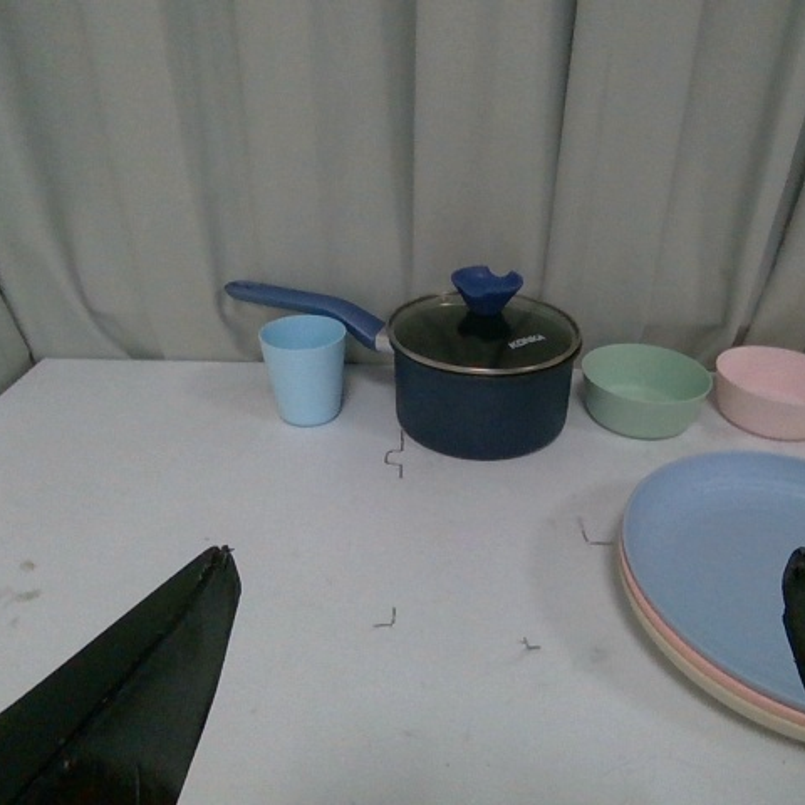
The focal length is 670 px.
In the left-right direction, how far is the blue plate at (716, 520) from the fingers?
=> right 19.8cm
Camera distance of the blue plate?
=> 49.0cm
